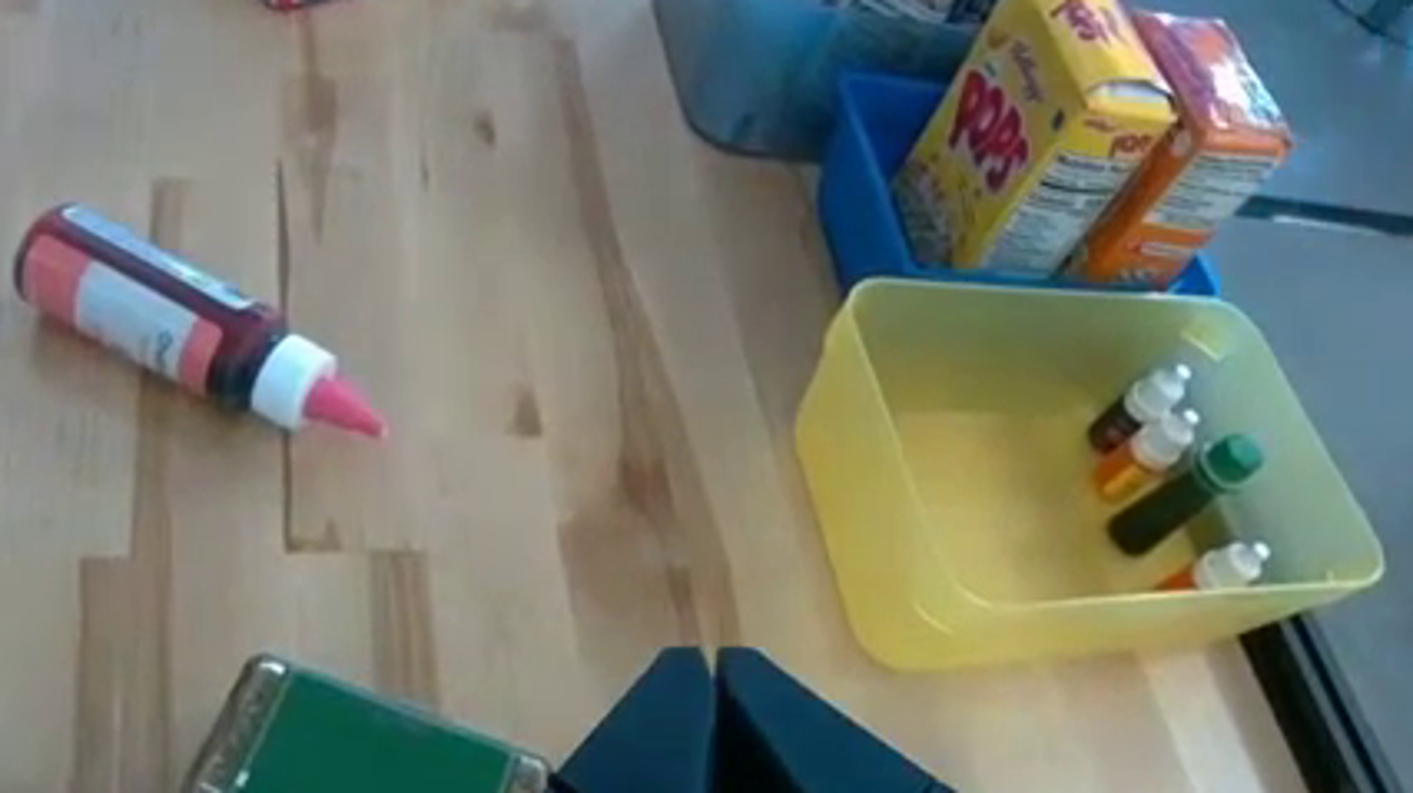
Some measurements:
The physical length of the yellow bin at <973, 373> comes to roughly 19 cm.
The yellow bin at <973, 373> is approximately 13 cm in width.
